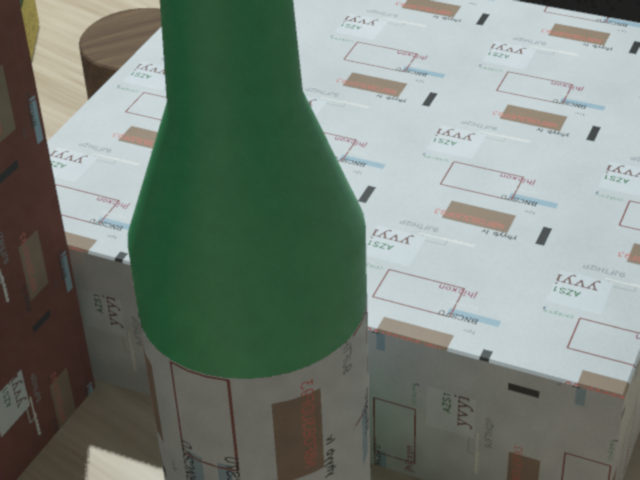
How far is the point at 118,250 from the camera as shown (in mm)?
457

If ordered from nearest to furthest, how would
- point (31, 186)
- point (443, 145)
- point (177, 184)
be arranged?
point (177, 184) → point (31, 186) → point (443, 145)

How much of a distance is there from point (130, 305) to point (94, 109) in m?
0.095

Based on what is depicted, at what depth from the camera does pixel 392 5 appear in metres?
0.576

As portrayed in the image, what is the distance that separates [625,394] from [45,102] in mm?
345

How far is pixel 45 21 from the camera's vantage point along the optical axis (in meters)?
0.702

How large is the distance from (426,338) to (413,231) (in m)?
0.052

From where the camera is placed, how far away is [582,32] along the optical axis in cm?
55.5

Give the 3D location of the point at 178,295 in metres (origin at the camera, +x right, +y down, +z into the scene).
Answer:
(-0.034, 0.013, 0.325)

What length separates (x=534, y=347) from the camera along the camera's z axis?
41.5 cm

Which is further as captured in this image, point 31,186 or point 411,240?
point 411,240

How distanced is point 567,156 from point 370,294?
102 mm

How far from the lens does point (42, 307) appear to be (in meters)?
0.450

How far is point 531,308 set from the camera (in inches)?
16.87

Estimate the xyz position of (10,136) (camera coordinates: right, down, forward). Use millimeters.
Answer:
(-92, -31, 409)

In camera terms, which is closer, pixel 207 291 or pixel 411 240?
pixel 207 291

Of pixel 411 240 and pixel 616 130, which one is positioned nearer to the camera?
pixel 411 240

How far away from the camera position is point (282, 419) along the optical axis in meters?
0.347

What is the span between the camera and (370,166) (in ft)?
1.604

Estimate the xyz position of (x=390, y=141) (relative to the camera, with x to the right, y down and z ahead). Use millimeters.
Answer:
(26, -36, 500)

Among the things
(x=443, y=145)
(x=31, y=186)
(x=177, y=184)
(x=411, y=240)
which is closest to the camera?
(x=177, y=184)

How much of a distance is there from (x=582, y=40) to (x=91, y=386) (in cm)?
23.7
